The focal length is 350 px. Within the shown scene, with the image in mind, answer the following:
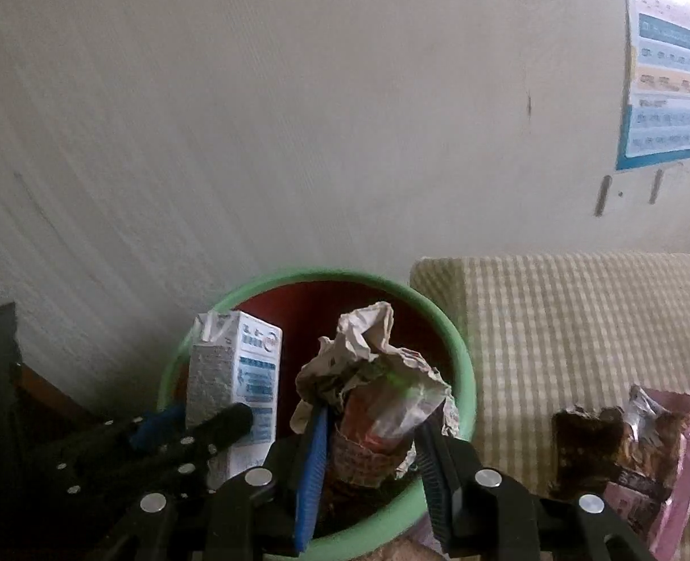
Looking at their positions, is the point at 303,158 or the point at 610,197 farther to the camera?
the point at 610,197

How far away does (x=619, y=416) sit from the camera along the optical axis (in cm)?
14.0

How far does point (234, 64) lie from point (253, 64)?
1.9 centimetres

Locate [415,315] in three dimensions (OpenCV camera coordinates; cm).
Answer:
(5.5, 2.7, 26.8)

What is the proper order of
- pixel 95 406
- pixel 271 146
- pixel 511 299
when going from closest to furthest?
pixel 511 299 → pixel 271 146 → pixel 95 406

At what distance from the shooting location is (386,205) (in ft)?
1.387

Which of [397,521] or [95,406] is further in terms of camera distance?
[95,406]

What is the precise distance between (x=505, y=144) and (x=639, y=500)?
408 mm

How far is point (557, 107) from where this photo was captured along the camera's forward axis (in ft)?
1.167

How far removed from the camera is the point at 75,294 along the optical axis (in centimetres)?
39.5

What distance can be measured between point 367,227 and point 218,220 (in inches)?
7.26

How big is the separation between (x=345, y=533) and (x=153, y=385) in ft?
1.806

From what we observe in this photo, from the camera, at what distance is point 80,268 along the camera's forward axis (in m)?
0.372

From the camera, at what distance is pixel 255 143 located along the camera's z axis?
1.111ft

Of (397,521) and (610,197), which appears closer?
(397,521)

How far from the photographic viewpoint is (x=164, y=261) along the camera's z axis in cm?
40.5

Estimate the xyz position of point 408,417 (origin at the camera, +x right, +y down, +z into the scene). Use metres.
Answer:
(0.018, 0.039, 0.094)

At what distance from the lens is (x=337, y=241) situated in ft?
1.462

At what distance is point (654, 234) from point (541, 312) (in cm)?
65.5

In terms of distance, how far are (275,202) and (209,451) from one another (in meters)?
0.302

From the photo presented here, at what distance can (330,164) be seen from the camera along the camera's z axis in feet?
1.225

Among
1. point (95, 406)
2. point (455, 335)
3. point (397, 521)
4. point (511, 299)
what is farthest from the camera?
point (95, 406)

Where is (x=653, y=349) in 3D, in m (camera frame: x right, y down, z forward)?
(0.242, 0.045, 0.190)
